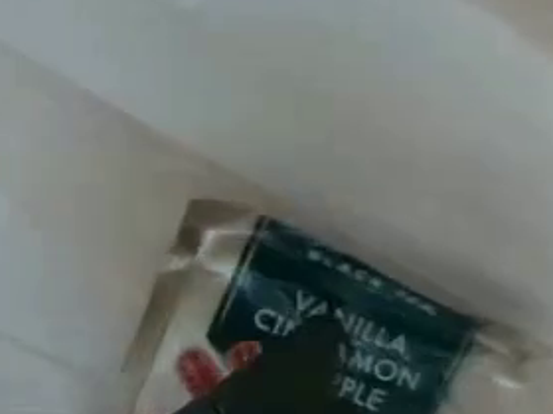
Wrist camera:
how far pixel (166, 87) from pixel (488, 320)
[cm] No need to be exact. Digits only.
7
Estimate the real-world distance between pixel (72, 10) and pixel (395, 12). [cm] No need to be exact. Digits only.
5
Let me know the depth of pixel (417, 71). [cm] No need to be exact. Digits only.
10
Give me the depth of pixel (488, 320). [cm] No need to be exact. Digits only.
11
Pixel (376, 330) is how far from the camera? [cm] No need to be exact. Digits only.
11
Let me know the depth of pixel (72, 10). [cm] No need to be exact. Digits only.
11
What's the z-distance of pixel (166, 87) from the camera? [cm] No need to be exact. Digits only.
11
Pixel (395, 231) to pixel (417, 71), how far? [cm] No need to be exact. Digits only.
3
